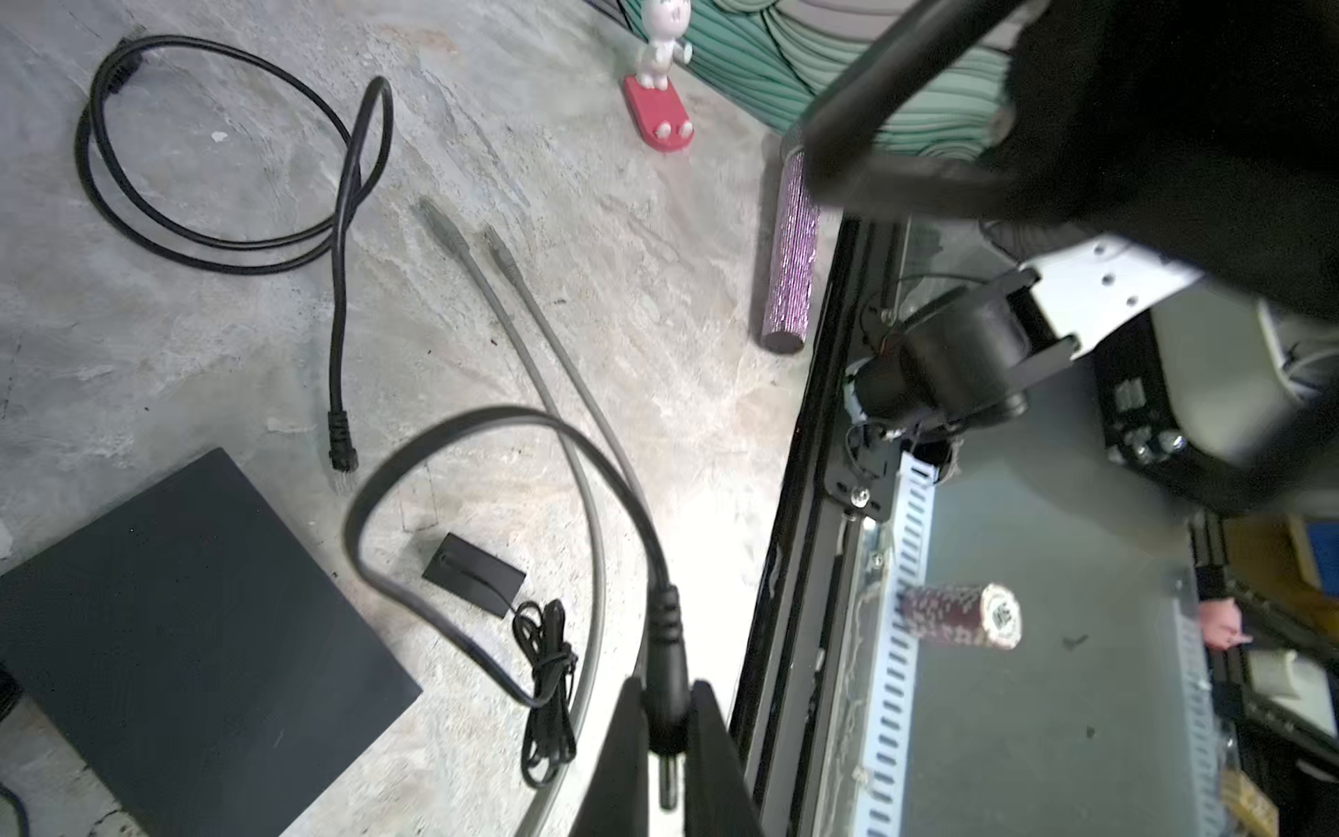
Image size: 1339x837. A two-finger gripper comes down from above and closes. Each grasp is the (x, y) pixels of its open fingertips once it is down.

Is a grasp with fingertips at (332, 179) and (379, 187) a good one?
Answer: Yes

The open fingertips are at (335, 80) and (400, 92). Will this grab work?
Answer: No

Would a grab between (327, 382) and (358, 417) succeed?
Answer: No

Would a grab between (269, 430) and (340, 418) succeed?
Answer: No

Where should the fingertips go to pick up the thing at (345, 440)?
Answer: [[315, 402], [369, 396]]

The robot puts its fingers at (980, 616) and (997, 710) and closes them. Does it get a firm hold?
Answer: No

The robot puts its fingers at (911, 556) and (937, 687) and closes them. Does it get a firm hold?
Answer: No

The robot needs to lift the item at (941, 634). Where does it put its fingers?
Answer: [[954, 571], [968, 661]]

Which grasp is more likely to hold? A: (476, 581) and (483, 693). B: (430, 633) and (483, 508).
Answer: B

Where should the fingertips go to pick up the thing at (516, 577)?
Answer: [[453, 619], [498, 538]]

